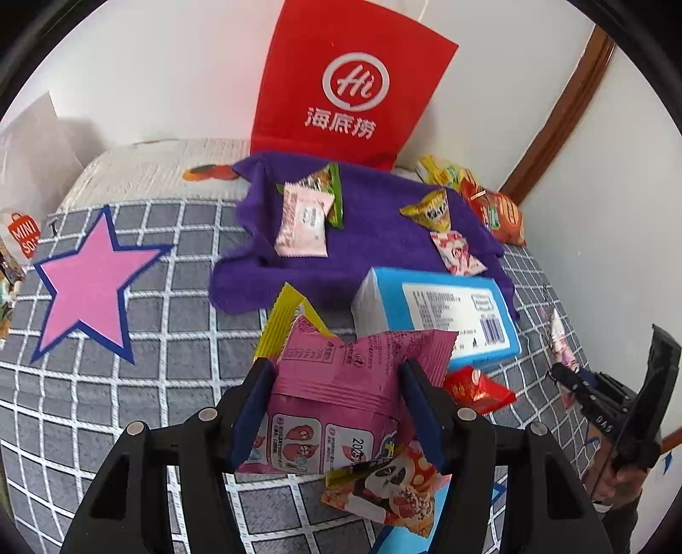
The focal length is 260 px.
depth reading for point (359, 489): 13.0 cm
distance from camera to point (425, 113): 40.1 cm
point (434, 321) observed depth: 18.7 cm
